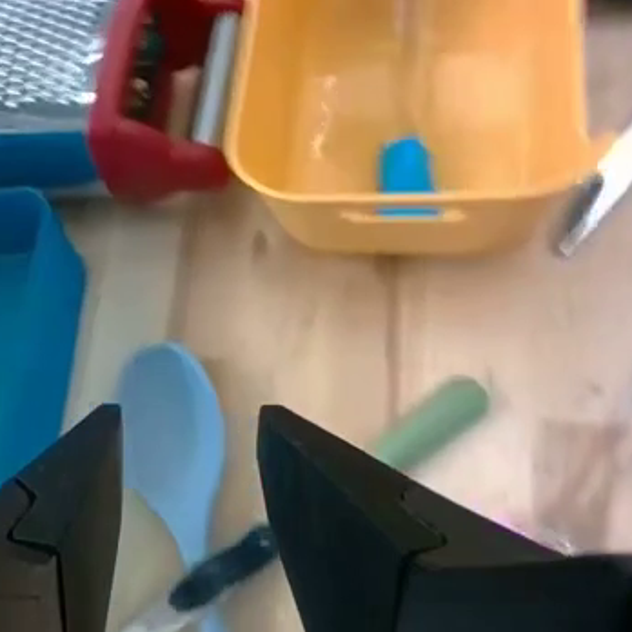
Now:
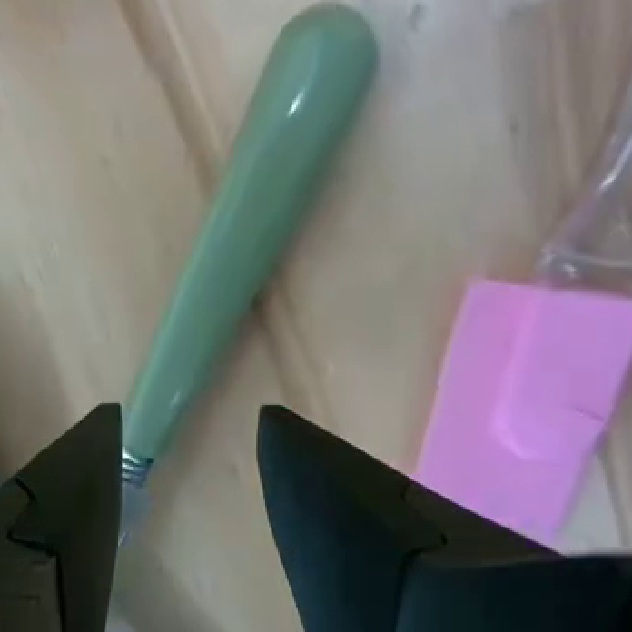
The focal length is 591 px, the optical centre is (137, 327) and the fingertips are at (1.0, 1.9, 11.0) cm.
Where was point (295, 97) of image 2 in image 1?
[445, 407]
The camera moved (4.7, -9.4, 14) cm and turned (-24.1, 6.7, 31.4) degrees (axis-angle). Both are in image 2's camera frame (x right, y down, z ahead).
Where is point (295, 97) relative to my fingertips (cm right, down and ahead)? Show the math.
In image 1: (445, 407)
Lens distortion: small
Corrected for the turn = (445, 407) rotated by (24.1, -6.7, -31.4) degrees = (315, 4)
Shift in y = 4 - 97 = -93 px
Pixels from centre = 4 - 327 = -323 px
Depth = (focal length · move down - pixels from centre · move ahead) / shift = (591 · (-9.4) - (-323) · 14) / (-93) = (-5555.4 - (-4522)) / (-93) = -1033.4 / (-93) = 11.1 cm
Right of the camera = (x - centre x) · depth / focal length = (295 - 137) · 11.1 / 591 = 3.0 cm
Down from the camera = (y - centre y) · depth / focal length = (97 - 327) · 11.1 / 591 = -4.3 cm
From the fingertips = (right, down, depth) - fingertips = (3.0, -4.3, 11.1) - (1.0, 1.9, 11.0) = (2.0, -6.2, 0.1) cm
Is that point where the fingertips would close? no
